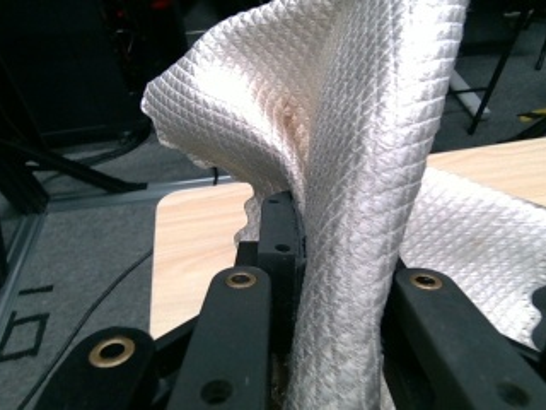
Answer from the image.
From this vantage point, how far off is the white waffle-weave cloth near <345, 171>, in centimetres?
It's 7.7 centimetres away.

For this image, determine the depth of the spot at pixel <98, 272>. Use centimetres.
Its depth is about 113.3 centimetres.

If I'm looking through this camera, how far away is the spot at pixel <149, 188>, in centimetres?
Approximately 134.8 centimetres.

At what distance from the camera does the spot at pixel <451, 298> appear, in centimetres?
Close to 6.8 centimetres.

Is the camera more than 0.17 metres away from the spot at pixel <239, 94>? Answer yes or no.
No

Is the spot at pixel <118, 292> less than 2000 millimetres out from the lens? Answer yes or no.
Yes

